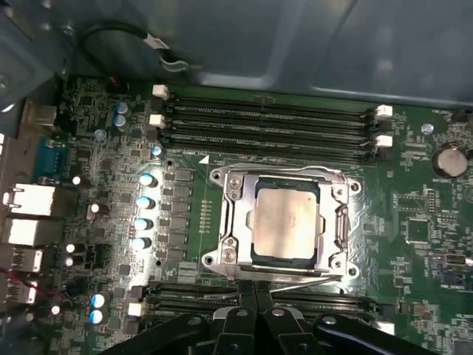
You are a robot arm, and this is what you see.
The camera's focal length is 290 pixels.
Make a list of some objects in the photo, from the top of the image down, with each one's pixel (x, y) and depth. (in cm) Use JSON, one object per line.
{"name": "black cable", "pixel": [96, 28], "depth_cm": 14.8}
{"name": "green motherboard", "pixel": [156, 207], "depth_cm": 19.3}
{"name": "silver CPU processor", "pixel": [281, 224], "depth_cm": 18.6}
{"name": "red wire", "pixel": [15, 277], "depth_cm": 16.9}

